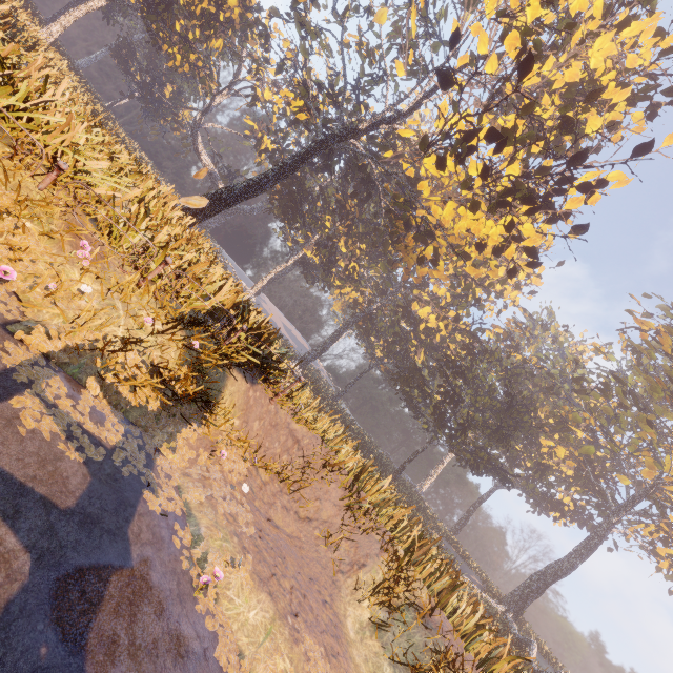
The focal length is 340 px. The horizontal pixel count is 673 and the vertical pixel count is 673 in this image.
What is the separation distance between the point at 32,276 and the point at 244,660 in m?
5.84

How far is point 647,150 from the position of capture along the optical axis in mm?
13453

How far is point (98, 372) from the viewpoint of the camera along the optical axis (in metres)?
4.79

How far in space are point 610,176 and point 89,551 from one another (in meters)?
20.4

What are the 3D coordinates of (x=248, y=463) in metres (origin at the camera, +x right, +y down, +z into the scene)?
(-1.91, 2.75, 7.31)

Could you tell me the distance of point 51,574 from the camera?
104 inches

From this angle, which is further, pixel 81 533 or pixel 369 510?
pixel 369 510

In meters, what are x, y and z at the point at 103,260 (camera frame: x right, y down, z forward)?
(-4.02, -1.31, 5.80)

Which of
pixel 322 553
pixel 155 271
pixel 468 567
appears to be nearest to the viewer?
pixel 155 271

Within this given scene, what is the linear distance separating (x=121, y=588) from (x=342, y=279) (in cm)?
3933

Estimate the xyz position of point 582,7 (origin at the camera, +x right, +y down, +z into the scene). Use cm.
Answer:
(849, -1136, 1163)

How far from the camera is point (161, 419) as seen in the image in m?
5.58

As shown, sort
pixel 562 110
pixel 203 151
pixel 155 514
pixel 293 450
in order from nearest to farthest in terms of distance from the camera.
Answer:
1. pixel 155 514
2. pixel 293 450
3. pixel 562 110
4. pixel 203 151

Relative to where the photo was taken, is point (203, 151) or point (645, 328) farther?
point (203, 151)

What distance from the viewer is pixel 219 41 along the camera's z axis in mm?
33719

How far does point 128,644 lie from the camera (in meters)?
2.83

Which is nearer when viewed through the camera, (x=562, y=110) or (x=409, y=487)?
(x=562, y=110)

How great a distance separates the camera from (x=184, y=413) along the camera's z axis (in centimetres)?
613

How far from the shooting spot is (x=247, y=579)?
15.4ft

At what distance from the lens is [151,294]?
6.30 m

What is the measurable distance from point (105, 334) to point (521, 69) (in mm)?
15343

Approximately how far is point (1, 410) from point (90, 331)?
1949mm

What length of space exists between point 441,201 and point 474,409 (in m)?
18.5
